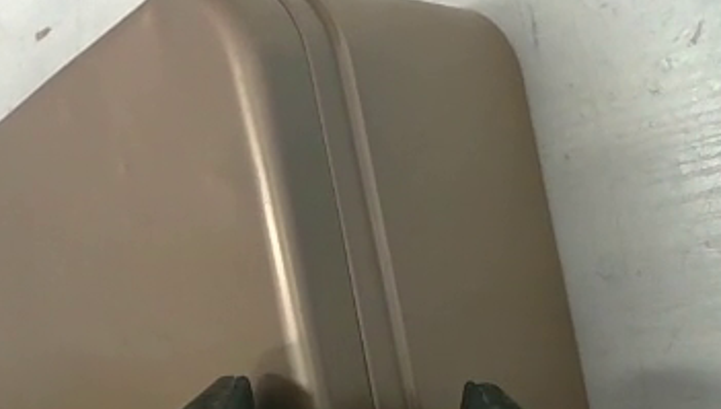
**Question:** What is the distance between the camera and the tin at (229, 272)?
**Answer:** Its depth is about 151 millimetres.

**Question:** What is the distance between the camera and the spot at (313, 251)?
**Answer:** Its depth is about 143 millimetres.

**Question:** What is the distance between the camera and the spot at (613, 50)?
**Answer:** Its depth is about 178 millimetres.

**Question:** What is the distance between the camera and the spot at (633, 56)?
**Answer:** Its depth is about 176 millimetres.

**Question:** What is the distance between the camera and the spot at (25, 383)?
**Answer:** Its depth is about 219 millimetres.

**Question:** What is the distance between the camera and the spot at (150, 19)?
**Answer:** Its depth is about 166 millimetres.

